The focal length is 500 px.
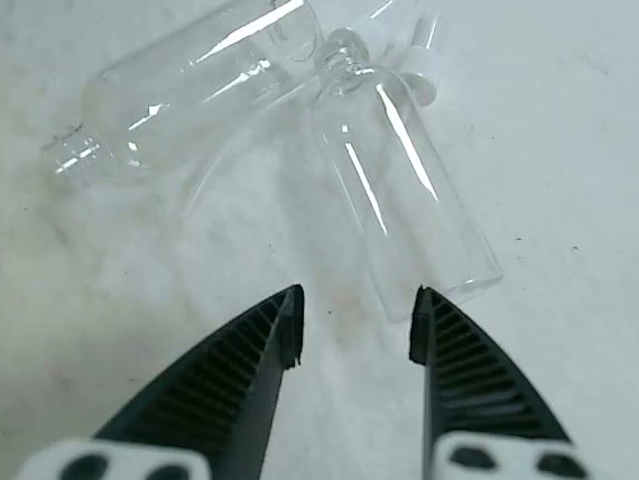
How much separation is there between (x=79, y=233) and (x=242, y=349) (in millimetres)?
107

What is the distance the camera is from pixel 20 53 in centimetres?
21.9

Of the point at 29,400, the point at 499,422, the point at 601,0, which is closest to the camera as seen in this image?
the point at 499,422

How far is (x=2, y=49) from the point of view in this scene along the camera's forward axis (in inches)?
8.60

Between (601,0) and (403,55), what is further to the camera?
(601,0)

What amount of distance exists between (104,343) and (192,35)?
145 mm

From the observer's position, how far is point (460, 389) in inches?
3.61

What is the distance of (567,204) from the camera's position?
0.227 m

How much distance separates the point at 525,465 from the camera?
0.070m

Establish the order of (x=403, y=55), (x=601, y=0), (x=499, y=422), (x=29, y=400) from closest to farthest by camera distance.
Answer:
(x=499, y=422)
(x=29, y=400)
(x=403, y=55)
(x=601, y=0)

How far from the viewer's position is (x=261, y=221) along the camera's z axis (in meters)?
0.200

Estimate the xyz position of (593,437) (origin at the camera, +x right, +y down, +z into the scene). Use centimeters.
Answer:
(10.1, 7.3, 18.4)

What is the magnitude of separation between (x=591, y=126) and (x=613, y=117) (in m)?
0.017

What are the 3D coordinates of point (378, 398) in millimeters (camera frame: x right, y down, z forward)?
(21, 56, 178)

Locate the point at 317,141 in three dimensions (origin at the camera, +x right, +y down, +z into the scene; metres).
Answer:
(-0.001, -0.043, 0.220)

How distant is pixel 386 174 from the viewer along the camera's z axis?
0.218 meters

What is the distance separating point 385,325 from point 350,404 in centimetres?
3.1

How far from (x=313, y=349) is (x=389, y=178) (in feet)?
0.267

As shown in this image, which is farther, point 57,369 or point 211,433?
point 57,369

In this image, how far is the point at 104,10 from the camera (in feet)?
0.774

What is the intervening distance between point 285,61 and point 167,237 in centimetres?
10.3

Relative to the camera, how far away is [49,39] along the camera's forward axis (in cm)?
22.4

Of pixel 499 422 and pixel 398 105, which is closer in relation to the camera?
pixel 499 422
